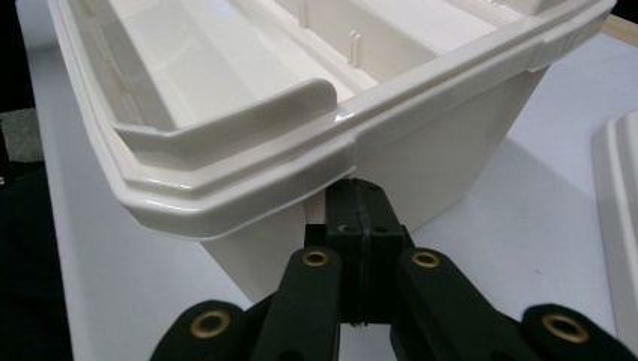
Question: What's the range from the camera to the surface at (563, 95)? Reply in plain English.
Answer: The surface at (563, 95) sits about 11 inches away.

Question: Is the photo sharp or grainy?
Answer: Fairly sharp, slightly grainy

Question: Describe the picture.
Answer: A black robotic gripper is at the rim of a glossy white plastic container on a pale table, with part of another white object at the right edge.

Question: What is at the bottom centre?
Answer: It is a black gripper with brass-coloured rings at its joints.

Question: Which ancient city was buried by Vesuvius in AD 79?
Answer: Pompeii was buried when Mount Vesuvius erupted in AD 79.

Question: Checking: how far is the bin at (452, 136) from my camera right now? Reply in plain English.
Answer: About 6 inches.

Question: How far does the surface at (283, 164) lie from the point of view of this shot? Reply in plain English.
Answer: I'd estimate 3 inches.

